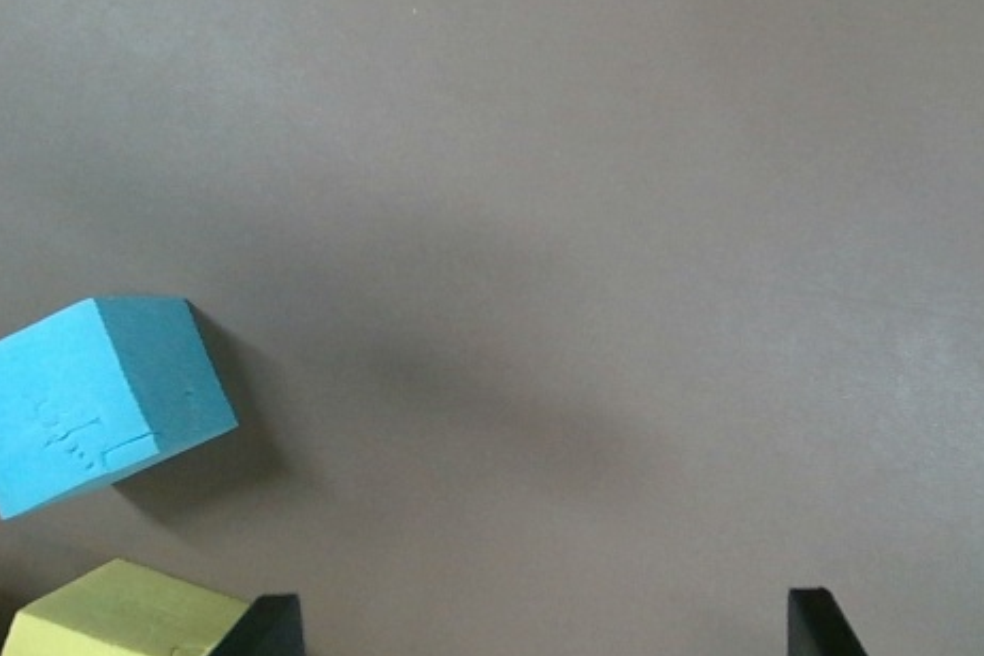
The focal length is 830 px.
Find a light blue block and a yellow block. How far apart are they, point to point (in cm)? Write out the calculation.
Light blue block: at (107, 388), depth ≈ 28.2 cm
Yellow block: at (124, 629), depth ≈ 29.3 cm
Gap in the image plane ≈ 8.8 cm
Depth gap = 29.3 − 28.2 = 1.1 cm
Total distance = √(gap in the image plane² + depth gap²) = √(8.8² + 1.1²) = 8.9 cm
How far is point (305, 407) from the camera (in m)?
0.339
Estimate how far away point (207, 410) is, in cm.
32.3
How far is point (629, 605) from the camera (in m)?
0.335
